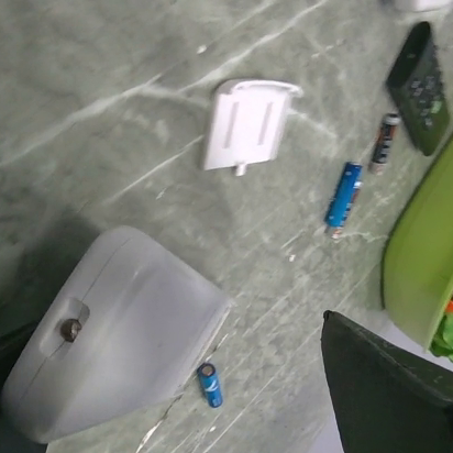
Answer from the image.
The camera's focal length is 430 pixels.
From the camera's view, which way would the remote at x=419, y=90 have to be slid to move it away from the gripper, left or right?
Right.

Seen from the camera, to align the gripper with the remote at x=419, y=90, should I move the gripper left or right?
Right.

